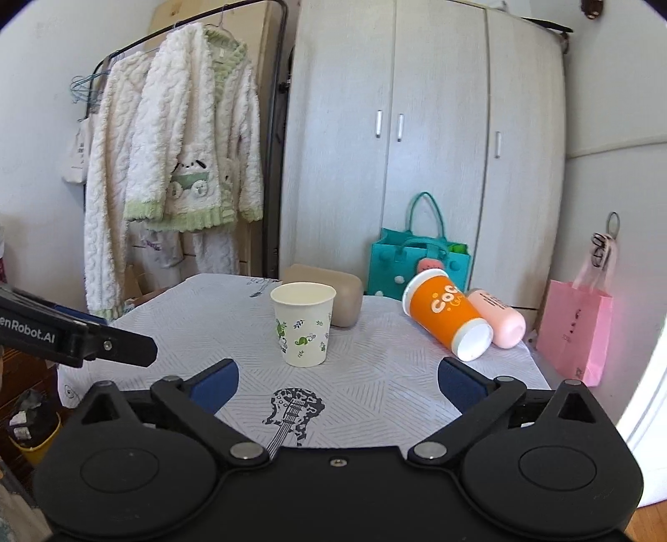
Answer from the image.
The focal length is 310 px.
Prompt: What distance is there between the orange cup @ (448, 315) and the point at (284, 244), in centimetres? Tell me briefly.
Response: approx 81.2cm

Prompt: Less than 20cm between the lens and the grey patterned tablecloth @ (375, 375)? Yes or no?
Response: no

Prompt: Compared to the orange cup @ (448, 315), how much farther from the lens is the pink bag @ (577, 329), in centimetres? Tell me briefly.
Response: By about 31.3cm.

Prompt: What distance separates the point at (195, 89) from the camera, in centimetres? Tell me briefly.
Response: The point at (195, 89) sits about 65.1cm away.

Prompt: What's the range from the camera to the pink bottle @ (498, 319), in centimetres? Tell me briefly.
Response: I'd say 40.0cm.

Prompt: Say whether the point at (324, 260) is located less than 46cm from the camera that shot this. Yes or no?
Response: no

